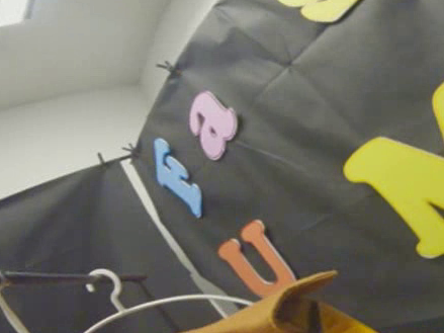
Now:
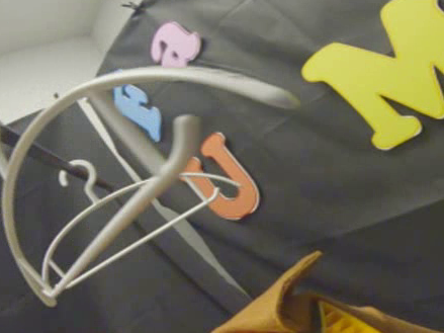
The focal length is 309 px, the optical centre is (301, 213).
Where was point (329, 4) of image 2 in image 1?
[371, 81]
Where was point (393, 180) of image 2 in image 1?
[437, 285]
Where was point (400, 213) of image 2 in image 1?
[440, 315]
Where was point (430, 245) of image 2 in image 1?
out of view
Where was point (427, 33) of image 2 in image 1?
out of view
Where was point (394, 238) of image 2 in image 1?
out of view
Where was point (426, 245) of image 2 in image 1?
out of view
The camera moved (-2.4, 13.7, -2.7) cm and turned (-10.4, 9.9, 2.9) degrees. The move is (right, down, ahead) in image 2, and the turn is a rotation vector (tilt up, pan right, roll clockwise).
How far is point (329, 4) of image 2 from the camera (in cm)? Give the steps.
In image 1: (371, 81)
Lens distortion: too large to triangulate
Depth ~ 43.8 cm
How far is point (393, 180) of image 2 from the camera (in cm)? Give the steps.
In image 1: (437, 285)
Lens distortion: too large to triangulate
Depth ~ 69.4 cm
